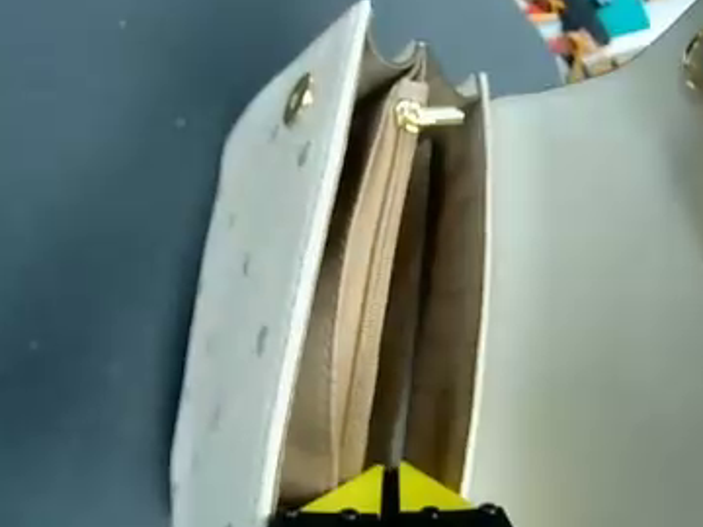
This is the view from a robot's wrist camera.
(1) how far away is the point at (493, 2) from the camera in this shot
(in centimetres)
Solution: 45.4
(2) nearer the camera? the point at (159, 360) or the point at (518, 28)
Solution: point at (159, 360)
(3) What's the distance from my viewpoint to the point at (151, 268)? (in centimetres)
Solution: 18.4
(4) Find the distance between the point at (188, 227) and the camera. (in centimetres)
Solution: 19.8
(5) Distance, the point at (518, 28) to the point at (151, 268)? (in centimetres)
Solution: 56.6
